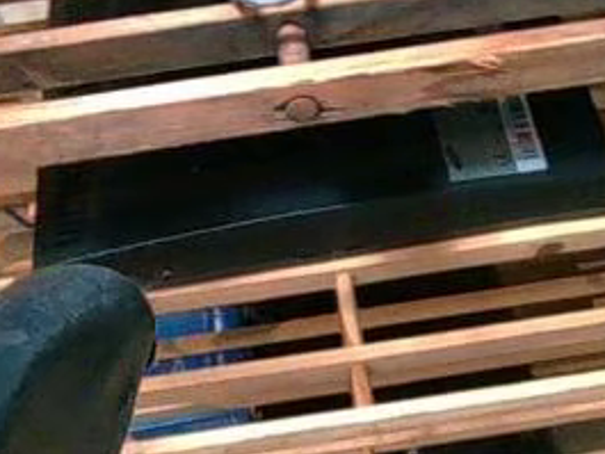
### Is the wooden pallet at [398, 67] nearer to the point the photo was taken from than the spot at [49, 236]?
yes

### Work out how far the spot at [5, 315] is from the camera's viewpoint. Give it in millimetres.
Approximately 81 millimetres.

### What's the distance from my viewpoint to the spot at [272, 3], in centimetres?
It's about 23.5 centimetres away.

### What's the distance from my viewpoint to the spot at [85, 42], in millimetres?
I'd say 246 millimetres.

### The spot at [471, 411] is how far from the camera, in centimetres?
The depth is 38.7 centimetres.

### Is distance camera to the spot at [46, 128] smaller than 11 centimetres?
no

